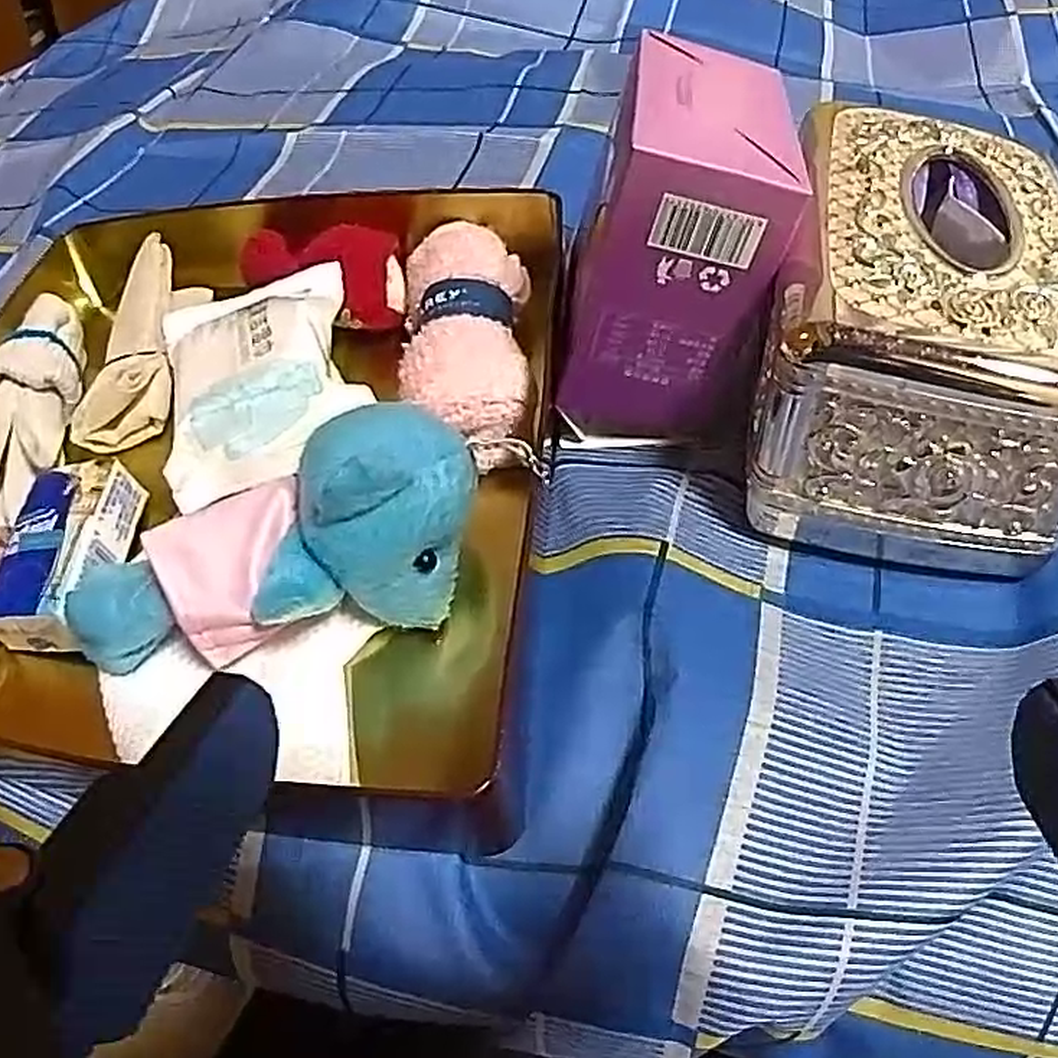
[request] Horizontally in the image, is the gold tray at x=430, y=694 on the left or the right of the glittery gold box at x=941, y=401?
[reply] left
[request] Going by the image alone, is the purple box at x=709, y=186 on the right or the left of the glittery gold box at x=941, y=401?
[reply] left
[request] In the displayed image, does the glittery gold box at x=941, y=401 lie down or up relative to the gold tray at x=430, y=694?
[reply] up
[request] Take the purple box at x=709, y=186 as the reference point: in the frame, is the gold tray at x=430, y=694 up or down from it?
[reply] down
